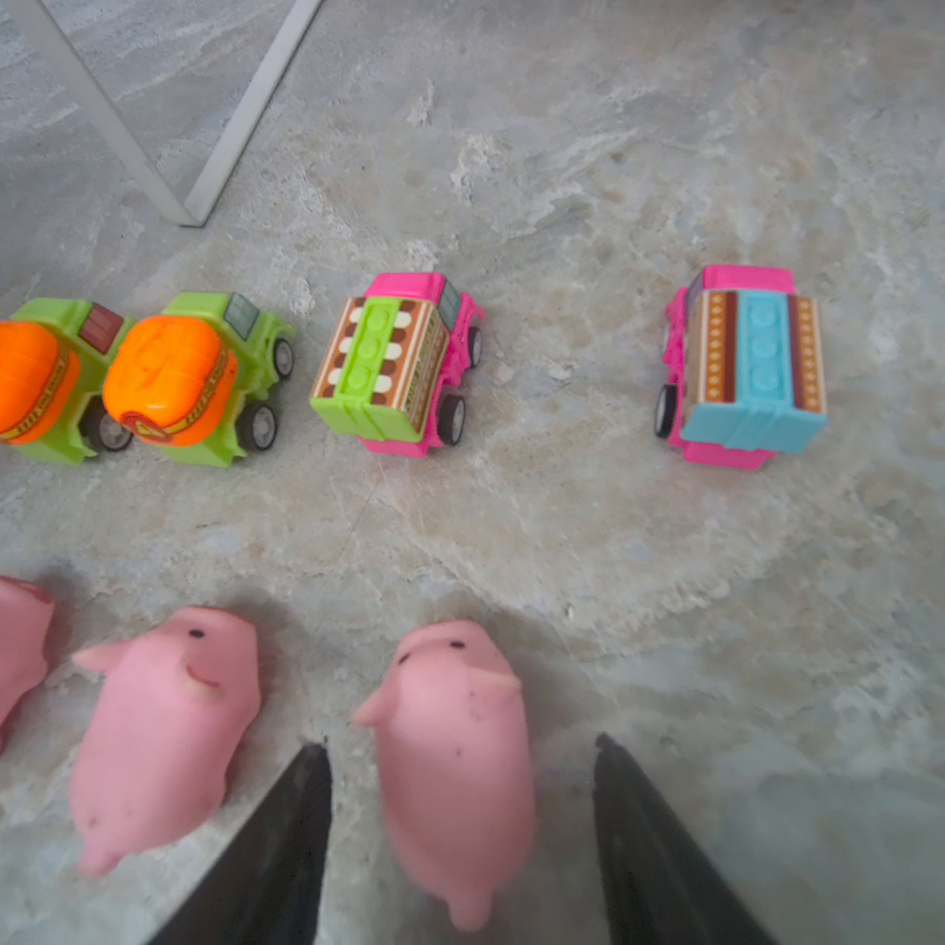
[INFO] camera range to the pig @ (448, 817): 9.5 centimetres
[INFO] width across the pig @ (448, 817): 2.9 centimetres
